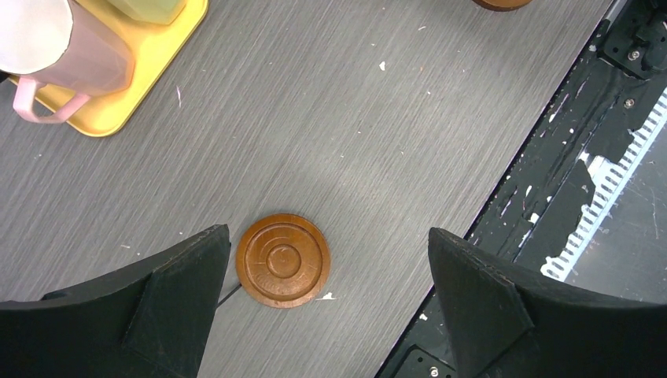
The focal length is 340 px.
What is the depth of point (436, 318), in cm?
40.8
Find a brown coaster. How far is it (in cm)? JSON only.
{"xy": [283, 261], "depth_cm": 39.7}
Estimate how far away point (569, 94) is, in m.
0.406
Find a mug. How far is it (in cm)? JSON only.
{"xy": [63, 51], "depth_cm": 28.4}
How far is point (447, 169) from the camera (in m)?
0.405
